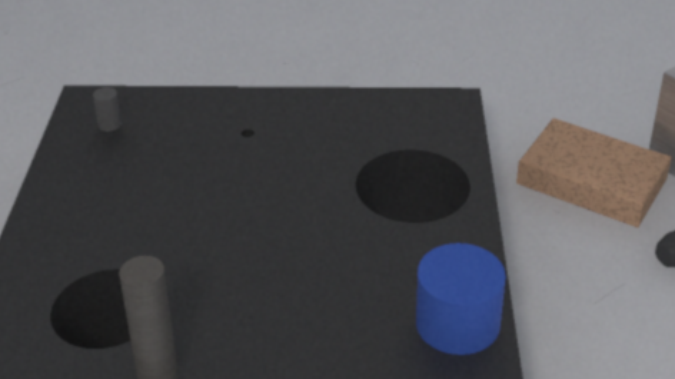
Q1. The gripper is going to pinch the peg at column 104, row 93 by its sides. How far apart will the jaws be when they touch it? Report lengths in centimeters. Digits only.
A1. 1.0

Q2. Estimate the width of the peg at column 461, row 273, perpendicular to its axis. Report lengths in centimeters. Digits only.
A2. 2.9

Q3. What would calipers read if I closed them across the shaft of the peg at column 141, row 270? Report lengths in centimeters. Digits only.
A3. 1.3

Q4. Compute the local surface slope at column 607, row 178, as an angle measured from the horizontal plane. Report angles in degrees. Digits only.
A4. 0

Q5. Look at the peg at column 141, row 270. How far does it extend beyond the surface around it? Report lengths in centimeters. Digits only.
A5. 4.9

